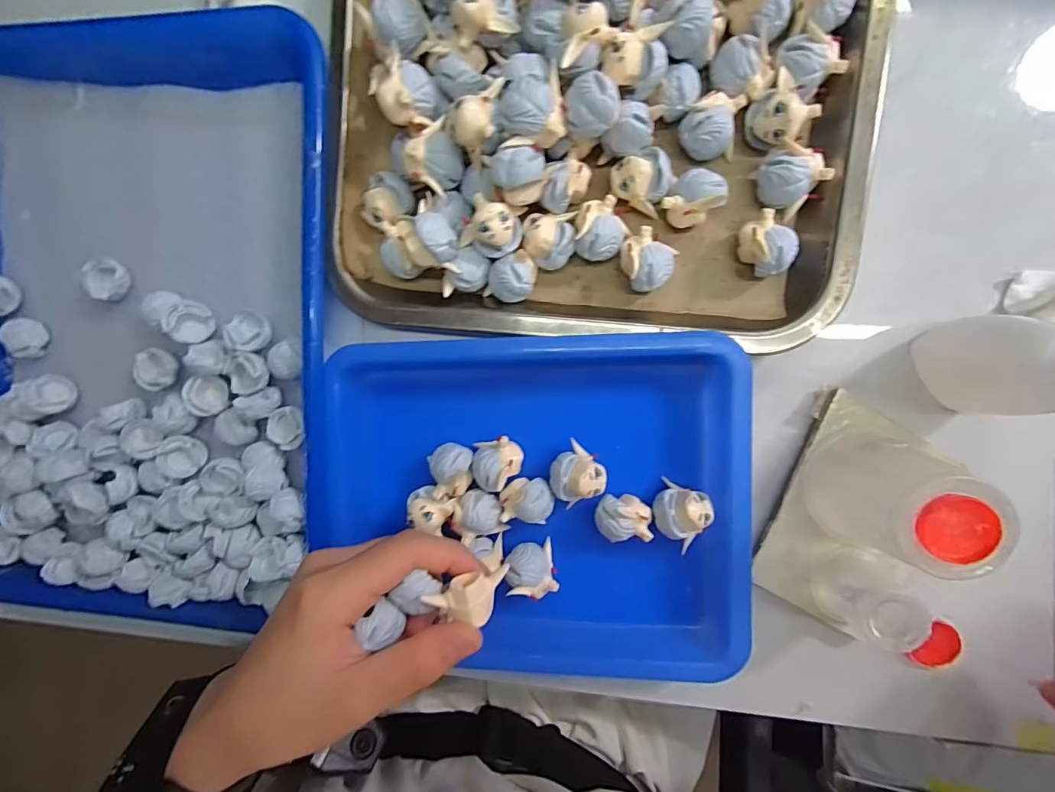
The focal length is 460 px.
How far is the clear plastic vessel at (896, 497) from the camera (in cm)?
20.4
